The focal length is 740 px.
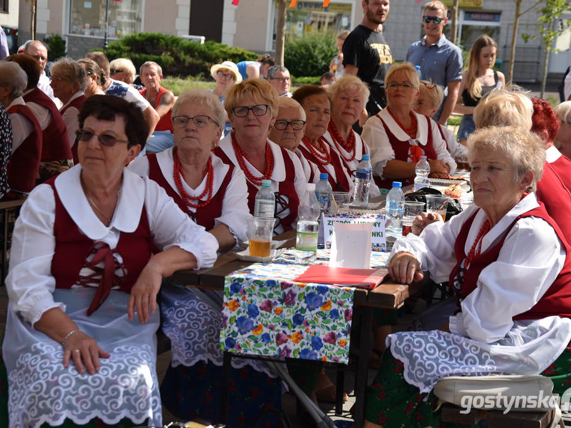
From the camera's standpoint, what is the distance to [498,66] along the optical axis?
27839 millimetres

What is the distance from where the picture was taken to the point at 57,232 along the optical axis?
9.12ft

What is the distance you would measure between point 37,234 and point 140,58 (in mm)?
21162

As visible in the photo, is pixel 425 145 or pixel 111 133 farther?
pixel 425 145

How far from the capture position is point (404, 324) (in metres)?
5.33

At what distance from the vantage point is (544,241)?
270 cm

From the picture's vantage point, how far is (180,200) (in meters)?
3.49

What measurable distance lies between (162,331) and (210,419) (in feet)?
1.56

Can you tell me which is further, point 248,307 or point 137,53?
point 137,53

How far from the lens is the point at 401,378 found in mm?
2671

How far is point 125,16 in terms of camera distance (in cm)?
2874

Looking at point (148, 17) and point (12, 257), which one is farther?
point (148, 17)

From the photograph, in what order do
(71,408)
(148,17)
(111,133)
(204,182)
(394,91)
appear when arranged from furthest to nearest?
1. (148,17)
2. (394,91)
3. (204,182)
4. (111,133)
5. (71,408)

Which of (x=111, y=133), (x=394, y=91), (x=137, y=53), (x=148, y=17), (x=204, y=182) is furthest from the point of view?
(x=148, y=17)

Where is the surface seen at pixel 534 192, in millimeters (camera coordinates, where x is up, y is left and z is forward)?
(86, -977, 2931)

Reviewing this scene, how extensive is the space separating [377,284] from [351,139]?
9.29 feet

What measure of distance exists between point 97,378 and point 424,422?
1.15 meters

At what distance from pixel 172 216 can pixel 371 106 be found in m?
4.82

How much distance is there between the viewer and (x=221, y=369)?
317cm

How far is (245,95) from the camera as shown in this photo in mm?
4151

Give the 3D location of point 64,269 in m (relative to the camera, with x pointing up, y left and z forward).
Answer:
(-0.21, 0.84, 2.82)

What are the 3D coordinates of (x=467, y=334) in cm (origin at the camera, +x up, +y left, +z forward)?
(-44, -67, 275)

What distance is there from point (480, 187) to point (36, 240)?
1.70m
